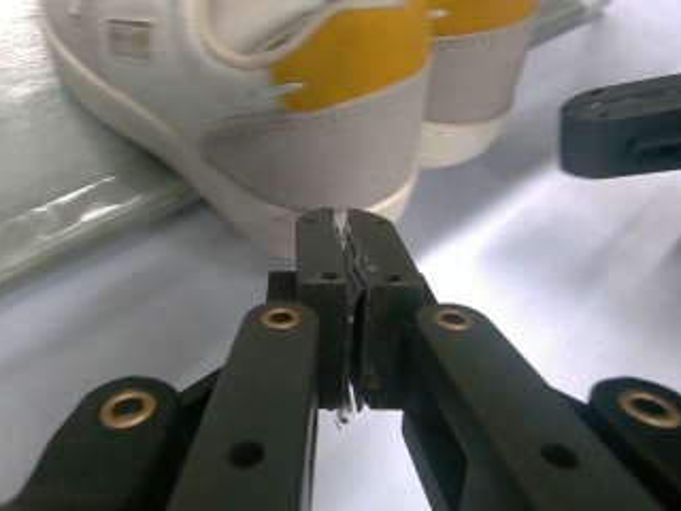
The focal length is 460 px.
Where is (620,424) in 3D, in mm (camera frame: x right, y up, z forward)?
(34, -21, 59)

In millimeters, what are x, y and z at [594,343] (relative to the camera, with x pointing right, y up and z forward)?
(95, -33, 178)

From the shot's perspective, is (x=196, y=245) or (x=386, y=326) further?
(x=196, y=245)

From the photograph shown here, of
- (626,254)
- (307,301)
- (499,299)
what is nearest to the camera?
(307,301)

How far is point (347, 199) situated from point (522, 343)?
0.316 feet

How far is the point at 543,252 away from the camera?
0.193 metres

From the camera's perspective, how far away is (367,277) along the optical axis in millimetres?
85

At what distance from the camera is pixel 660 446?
5.6cm

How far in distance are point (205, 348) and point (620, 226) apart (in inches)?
7.30

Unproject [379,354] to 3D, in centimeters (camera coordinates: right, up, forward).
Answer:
(0.7, -1.8, 8.3)

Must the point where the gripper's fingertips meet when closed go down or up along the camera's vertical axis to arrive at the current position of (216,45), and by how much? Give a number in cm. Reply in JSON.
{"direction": "up", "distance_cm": 4.4}

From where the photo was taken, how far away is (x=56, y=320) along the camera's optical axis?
0.130m

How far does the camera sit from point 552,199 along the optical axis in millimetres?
209

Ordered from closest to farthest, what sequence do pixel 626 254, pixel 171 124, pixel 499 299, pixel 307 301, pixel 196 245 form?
pixel 307 301, pixel 171 124, pixel 196 245, pixel 499 299, pixel 626 254

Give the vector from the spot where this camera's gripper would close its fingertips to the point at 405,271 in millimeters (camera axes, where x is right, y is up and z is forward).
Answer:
(14, -7, -23)

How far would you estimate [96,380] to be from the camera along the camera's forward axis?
12.6 cm

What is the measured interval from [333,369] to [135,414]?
3.5cm

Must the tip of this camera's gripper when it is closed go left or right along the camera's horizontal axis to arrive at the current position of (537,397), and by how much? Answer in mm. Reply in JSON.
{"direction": "right", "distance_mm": 27}

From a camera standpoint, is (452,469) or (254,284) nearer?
(452,469)

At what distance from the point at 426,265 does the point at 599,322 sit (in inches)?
2.82

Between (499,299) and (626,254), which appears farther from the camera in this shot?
(626,254)

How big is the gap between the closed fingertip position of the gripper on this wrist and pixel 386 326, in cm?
3.2

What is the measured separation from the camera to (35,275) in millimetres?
133

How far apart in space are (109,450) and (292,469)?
0.073ft

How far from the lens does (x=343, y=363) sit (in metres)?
0.084

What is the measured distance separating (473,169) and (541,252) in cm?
4.5

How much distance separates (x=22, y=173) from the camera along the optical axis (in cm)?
14.6
